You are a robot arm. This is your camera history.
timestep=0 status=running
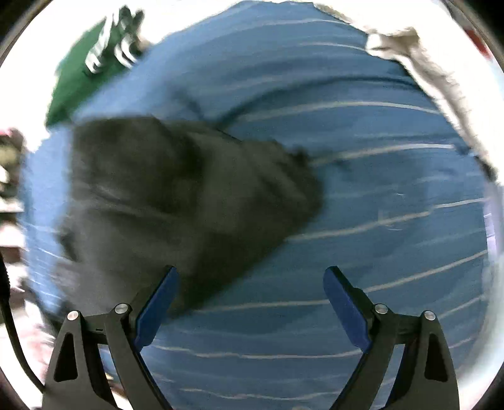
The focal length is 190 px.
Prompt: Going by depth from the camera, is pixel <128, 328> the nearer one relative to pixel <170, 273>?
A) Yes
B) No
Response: A) Yes

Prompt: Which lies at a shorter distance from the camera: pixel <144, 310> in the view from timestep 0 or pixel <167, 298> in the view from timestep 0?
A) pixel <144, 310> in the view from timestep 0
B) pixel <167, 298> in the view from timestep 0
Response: A) pixel <144, 310> in the view from timestep 0

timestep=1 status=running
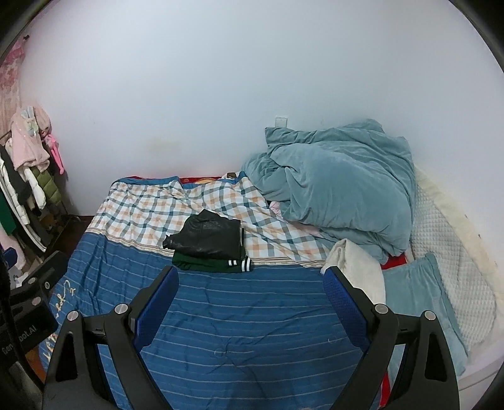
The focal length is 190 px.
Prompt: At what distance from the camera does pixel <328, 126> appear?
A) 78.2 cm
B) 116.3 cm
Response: B) 116.3 cm

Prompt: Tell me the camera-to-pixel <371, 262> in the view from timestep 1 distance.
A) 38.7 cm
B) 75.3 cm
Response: B) 75.3 cm

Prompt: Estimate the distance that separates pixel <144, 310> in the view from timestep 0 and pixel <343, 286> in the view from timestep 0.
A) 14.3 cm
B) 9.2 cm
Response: B) 9.2 cm

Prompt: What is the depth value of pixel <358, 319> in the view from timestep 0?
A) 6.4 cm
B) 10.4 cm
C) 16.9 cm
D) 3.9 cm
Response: A) 6.4 cm

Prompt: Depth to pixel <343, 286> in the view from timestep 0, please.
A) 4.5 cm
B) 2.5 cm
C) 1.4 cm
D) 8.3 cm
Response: D) 8.3 cm

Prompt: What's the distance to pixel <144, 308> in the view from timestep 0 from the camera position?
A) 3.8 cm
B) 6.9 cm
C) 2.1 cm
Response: B) 6.9 cm

